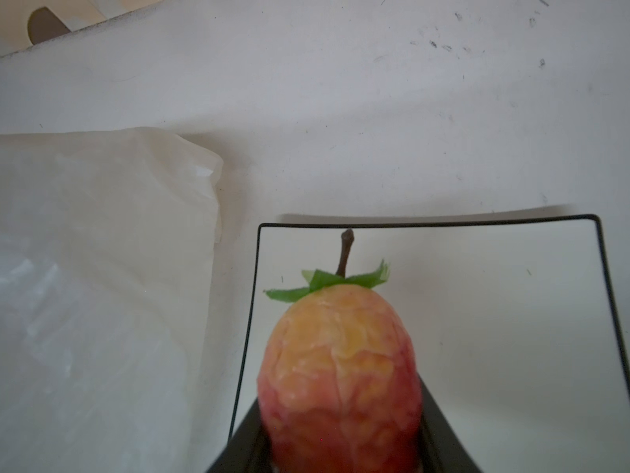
Is the gap between the camera and point 566,317 smaller than 0.065 m?
=> nope
What's the distance to point 194,453 from the camera position (metres)?
=> 0.186
how far between point 622,265 and point 194,453
(Unit: metres)
=> 0.289
Looking at this photo, what's the depth of point 526,310 (metres)?
=> 0.147
Can you estimate how far point 253,31 is from point 343,393 (metres)?
=> 0.390
Between point 292,146 and point 526,310, what's the distance (metres)?
=> 0.214
Quick one: depth of point 622,265 (metres)?
=> 0.139
